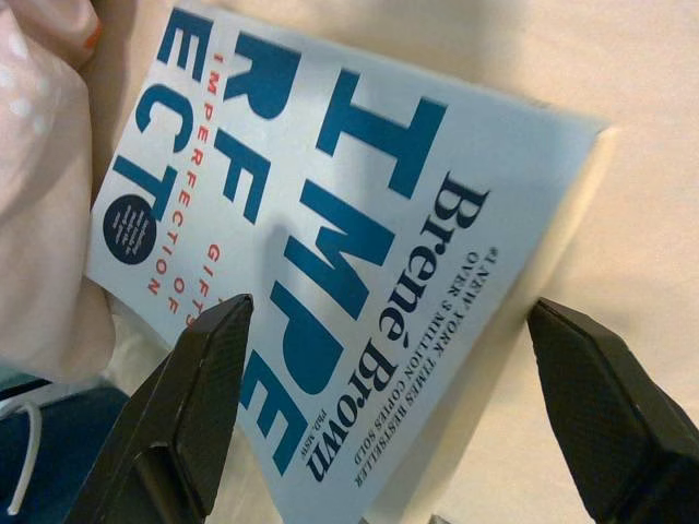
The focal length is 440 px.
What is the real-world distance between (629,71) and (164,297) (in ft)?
0.593

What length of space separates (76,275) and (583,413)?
0.762 feet

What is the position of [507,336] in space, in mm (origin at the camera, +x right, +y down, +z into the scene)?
(35, 18, 97)

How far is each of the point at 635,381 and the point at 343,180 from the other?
0.265ft

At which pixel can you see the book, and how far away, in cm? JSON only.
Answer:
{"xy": [328, 250], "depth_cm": 12.7}

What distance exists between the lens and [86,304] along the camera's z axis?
0.790 feet

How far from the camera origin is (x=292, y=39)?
0.451 feet

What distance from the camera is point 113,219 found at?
216 millimetres

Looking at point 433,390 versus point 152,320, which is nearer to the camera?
point 433,390

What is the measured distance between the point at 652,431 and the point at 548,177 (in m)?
0.048

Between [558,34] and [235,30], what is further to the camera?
[235,30]

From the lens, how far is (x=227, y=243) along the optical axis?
0.154 meters

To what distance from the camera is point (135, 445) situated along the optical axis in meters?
0.064

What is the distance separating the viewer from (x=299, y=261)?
13.3 centimetres

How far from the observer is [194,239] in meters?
0.169

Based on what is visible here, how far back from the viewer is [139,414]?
6.9 centimetres

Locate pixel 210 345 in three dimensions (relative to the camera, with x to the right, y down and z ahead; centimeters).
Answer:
(-2.5, 1.6, 8.0)

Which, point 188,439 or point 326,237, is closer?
point 188,439
